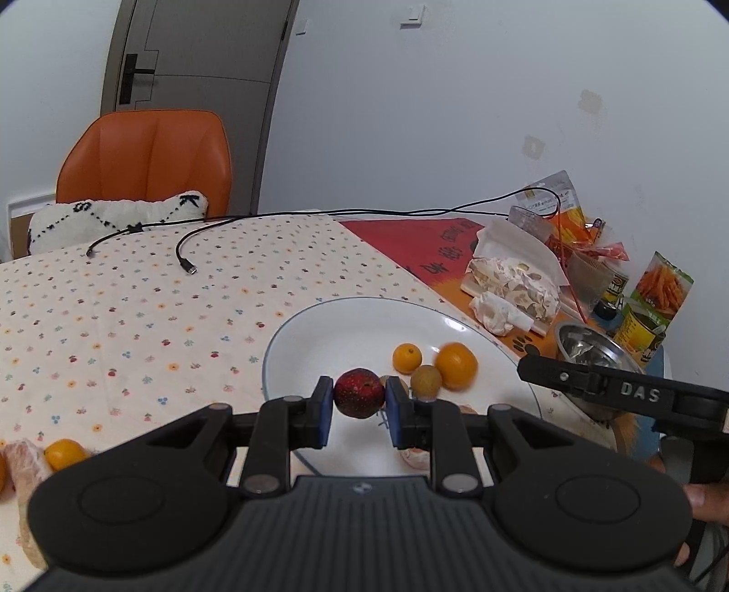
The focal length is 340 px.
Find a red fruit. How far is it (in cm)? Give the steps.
Pixel: (358, 389)
Endpoints: (347, 372), (370, 416)
Size in the image = sqrt((370 - 347)^2 + (416 - 372)^2) = 50 px
Physical size ≈ 2.2 cm
Distance from the camera = focal length * physical size / size in the image = 340 * 2.2 / 50 = 15.0 cm
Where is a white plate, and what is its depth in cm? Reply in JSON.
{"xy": [332, 338], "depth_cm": 27.4}
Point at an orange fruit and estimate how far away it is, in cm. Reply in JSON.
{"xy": [456, 362], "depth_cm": 25.9}
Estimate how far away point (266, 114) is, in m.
1.508
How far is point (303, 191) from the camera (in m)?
1.431
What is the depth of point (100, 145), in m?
0.575
